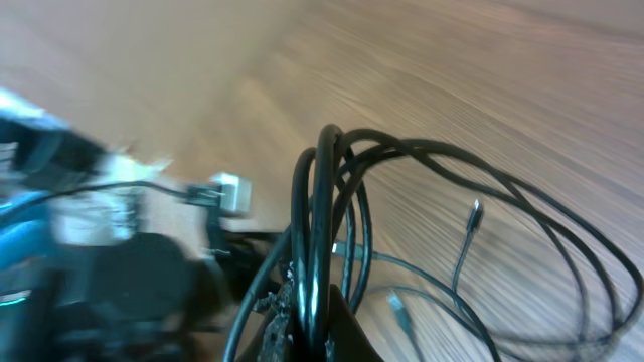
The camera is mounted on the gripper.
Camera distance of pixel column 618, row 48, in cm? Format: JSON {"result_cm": 38.5}
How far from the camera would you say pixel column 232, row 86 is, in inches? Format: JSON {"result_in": 33.8}
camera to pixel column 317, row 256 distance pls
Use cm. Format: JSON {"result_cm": 8.1}
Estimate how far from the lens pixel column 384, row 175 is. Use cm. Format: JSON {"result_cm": 48.2}
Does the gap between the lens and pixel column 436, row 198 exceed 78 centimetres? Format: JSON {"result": false}
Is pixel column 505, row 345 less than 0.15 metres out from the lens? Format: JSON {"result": false}
